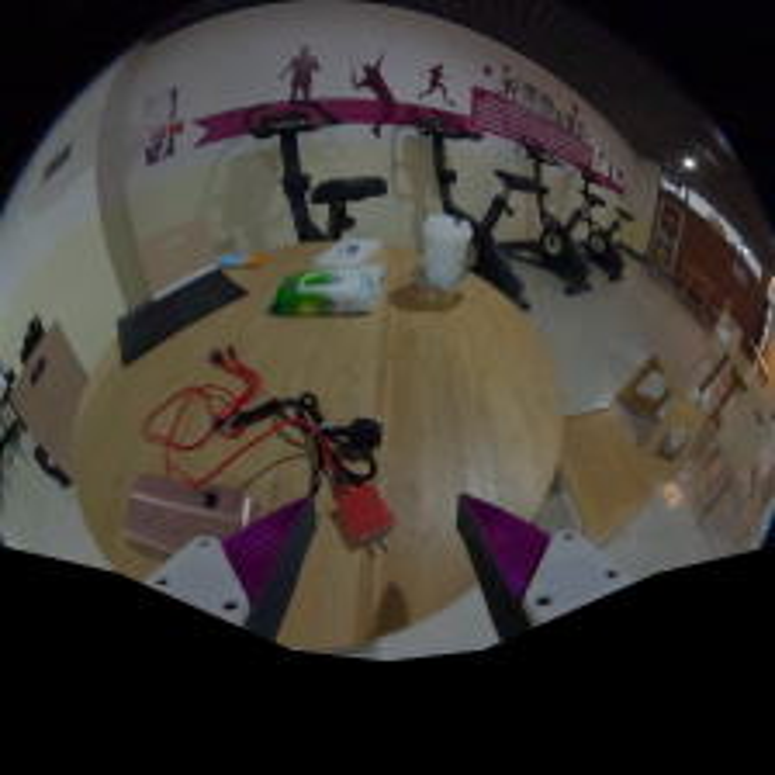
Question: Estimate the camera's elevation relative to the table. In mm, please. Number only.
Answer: 286

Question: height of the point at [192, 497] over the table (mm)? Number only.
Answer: 33

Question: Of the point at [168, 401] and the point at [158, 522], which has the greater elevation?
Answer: point at [158, 522]

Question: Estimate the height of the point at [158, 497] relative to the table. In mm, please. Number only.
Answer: 33

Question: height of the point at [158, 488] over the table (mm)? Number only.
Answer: 33

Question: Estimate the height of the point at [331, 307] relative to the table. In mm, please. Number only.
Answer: 15

